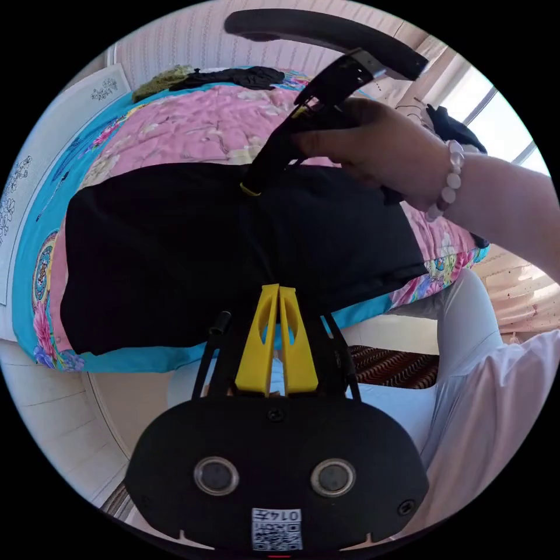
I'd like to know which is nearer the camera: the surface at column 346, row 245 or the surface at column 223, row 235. the surface at column 223, row 235
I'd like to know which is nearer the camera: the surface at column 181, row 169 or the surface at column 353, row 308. the surface at column 181, row 169
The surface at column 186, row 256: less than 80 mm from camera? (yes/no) no
